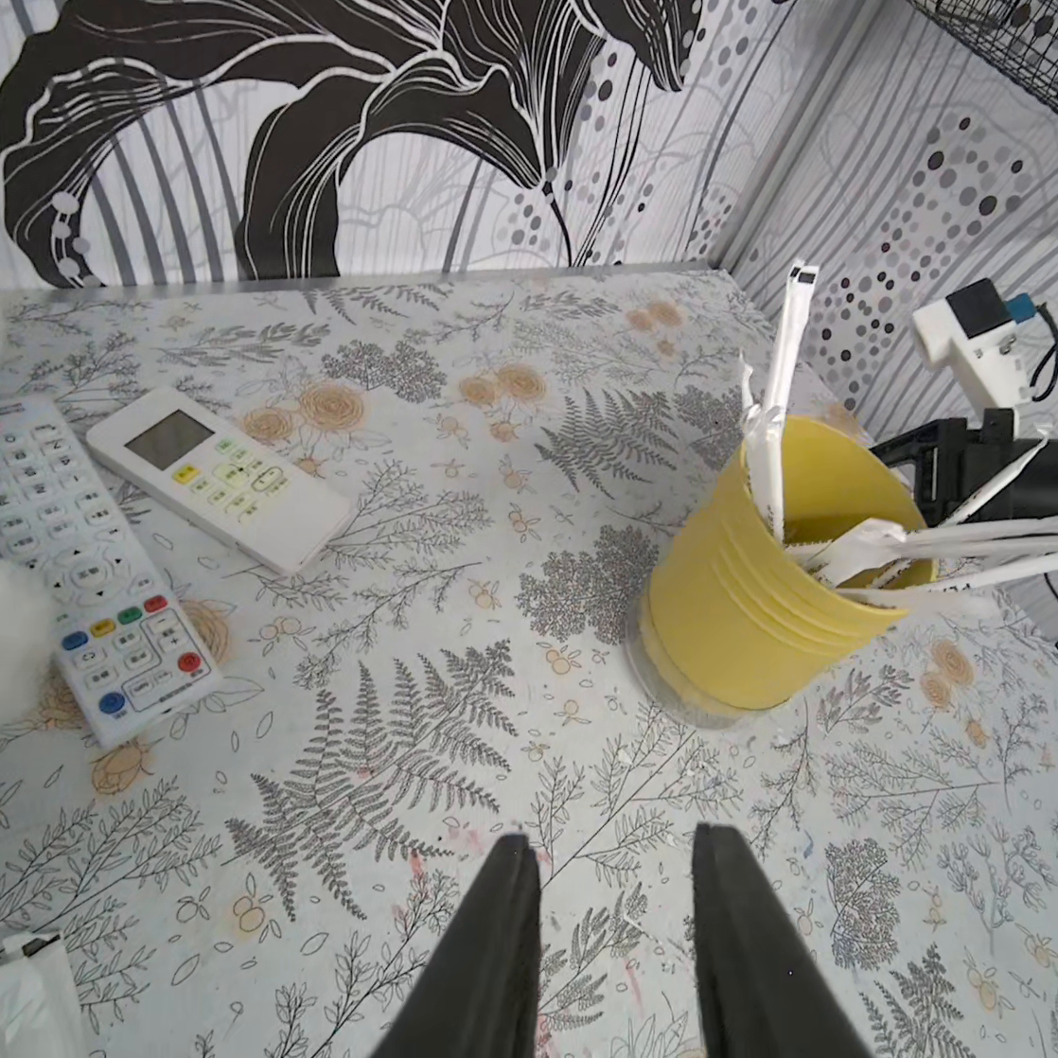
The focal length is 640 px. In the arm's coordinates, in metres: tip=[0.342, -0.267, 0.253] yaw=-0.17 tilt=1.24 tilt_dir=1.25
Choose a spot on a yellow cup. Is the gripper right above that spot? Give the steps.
Yellow cup: pixel (740, 625)
Where the gripper would land: (377, 1023)
Gap right in the image: about 0.130 m
Gap up in the image: about 0.144 m
Image right, in the arm's axes = (cos(yaw), sin(yaw)) = (cos(-0.17), sin(-0.17)) = (0.986, -0.169)
Image up, in the arm's axes = (-sin(yaw), cos(yaw)) = (0.169, 0.986)
Move = gap right * image right + gap up * image up = 0.130 * (0.986, -0.169) + 0.144 * (0.169, 0.986) = (0.153, 0.120) m
Goal = tip + move = (0.342, -0.267) + (0.153, 0.120) = (0.495, -0.147) m
Length of the move = sqrt(0.153^2 + 0.120^2) = 0.194 m
Lined up (within 0.02 m)? 0.194 >= 0.02, so no
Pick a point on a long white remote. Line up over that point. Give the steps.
Long white remote: pixel (134, 661)
Where the gripper would land: (377, 1023)
Gap right in the image: about -0.133 m
Gap up in the image: about 0.113 m
Image right, in the arm's axes = (cos(yaw), sin(yaw)) = (cos(-0.17), sin(-0.17)) = (0.986, -0.169)
Image up, in the arm's axes = (-sin(yaw), cos(yaw)) = (0.169, 0.986)
Move = gap right * image right + gap up * image up = -0.133 * (0.986, -0.169) + 0.113 * (0.169, 0.986) = (-0.112, 0.134) m
Goal = tip + move = (0.342, -0.267) + (-0.112, 0.134) = (0.230, -0.133) m
Length of the move = sqrt((-0.112)^2 + 0.134^2) = 0.175 m
Already lined up (within 0.02 m)? 0.175 >= 0.02, so no
